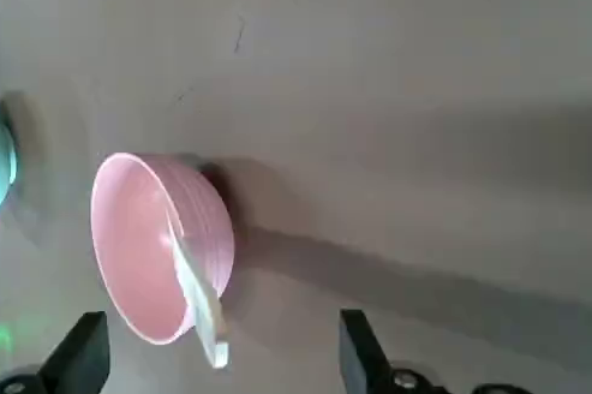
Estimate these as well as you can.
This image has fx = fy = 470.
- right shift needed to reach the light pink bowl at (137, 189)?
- No.
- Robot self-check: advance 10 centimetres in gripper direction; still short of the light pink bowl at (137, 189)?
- Yes.
